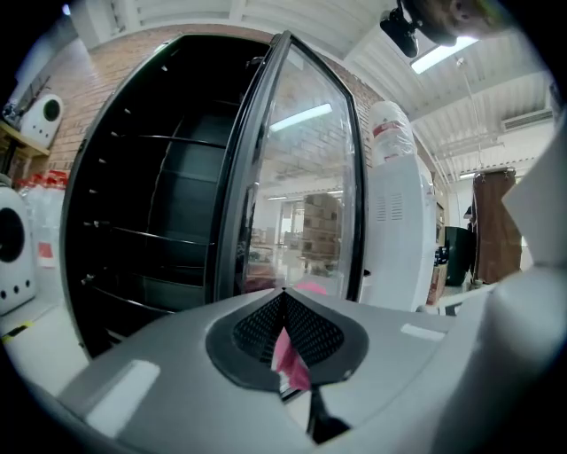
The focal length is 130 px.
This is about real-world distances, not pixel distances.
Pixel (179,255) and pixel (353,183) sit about 61.7 centimetres from each other.
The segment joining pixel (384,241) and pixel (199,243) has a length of 77.4 centimetres.
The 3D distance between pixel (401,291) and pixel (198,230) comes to 83.8 centimetres.
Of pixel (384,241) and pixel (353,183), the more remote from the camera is pixel (384,241).
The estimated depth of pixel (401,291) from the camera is 41.3 centimetres.
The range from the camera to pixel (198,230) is 43.1 centimetres.
